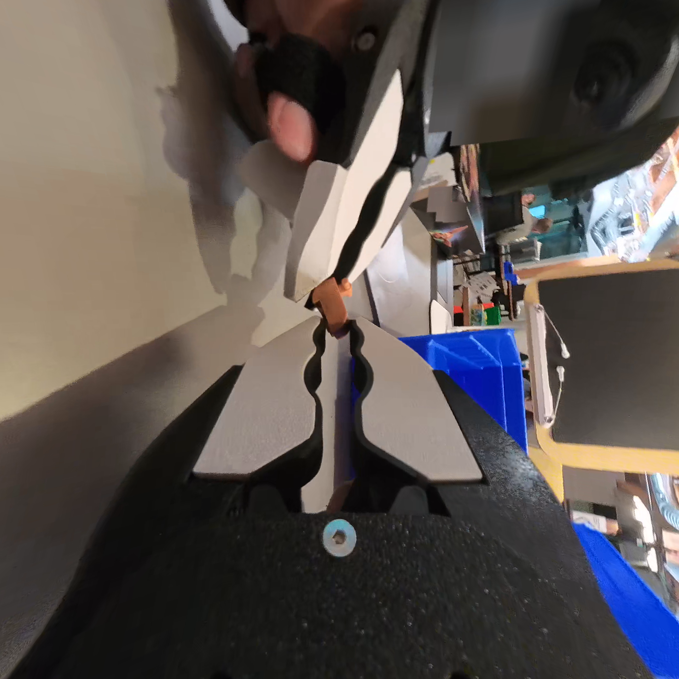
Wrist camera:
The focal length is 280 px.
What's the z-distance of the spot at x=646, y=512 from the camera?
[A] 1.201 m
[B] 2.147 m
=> [A] 1.201 m
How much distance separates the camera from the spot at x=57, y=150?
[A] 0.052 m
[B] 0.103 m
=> [B] 0.103 m
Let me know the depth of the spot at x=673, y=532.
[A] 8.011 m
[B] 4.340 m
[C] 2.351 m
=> [B] 4.340 m
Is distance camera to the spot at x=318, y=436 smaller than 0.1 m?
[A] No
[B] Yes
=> [B] Yes
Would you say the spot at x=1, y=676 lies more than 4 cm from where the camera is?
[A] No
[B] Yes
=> [B] Yes
